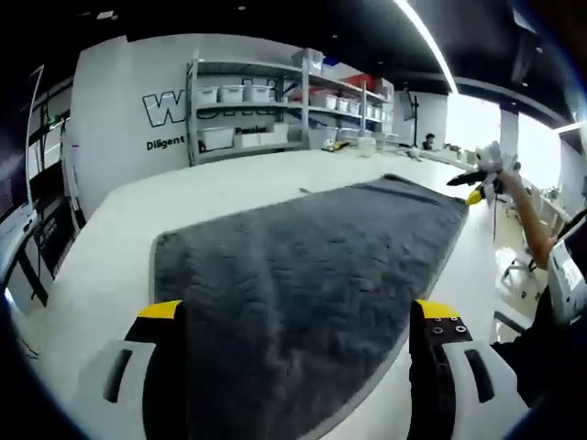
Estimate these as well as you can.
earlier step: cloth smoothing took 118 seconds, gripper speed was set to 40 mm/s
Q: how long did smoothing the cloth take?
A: 118 seconds
Q: what's the real distance pixel column 291, row 126 to pixel column 315, row 226
I need it in metres.
A: 2.75
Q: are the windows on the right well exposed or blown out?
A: they're blown out to bright white.
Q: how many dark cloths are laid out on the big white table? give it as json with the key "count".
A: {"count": 1}
Q: Estimate the real-world distance between the grey towel at pixel column 302, row 266 and the lettered wall at pixel column 165, row 110. I need it in metres.
A: 2.72
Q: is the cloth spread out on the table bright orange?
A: no, the cloth is dark grey.
Q: How far from pixel column 375, row 91 is pixel column 280, row 190? I need it in metres.
A: 5.43
